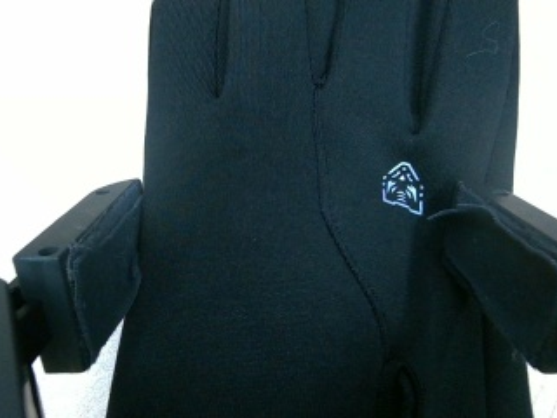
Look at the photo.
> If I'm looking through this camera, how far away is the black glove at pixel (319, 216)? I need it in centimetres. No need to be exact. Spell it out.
ten centimetres
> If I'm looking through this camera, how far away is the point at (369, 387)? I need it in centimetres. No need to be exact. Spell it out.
nine centimetres
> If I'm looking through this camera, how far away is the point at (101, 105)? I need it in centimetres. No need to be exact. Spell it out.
twelve centimetres
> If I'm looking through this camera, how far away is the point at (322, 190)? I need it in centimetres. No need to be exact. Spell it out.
ten centimetres
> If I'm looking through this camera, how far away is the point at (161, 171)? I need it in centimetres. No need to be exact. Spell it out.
ten centimetres
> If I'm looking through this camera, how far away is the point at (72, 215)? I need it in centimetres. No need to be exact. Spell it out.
eight centimetres
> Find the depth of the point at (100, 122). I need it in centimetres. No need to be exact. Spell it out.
twelve centimetres
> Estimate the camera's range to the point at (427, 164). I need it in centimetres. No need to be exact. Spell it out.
ten centimetres
